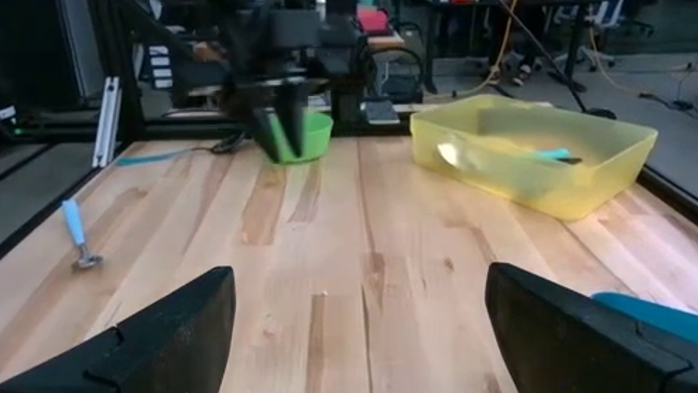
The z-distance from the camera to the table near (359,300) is 39.2 cm.
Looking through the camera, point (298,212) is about 53.1 cm away.
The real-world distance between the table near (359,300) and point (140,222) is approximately 27.8 cm.
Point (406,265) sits 44.0 cm from the camera.
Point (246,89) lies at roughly 42.6 cm from the camera.
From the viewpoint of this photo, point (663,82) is 407.9 cm away.
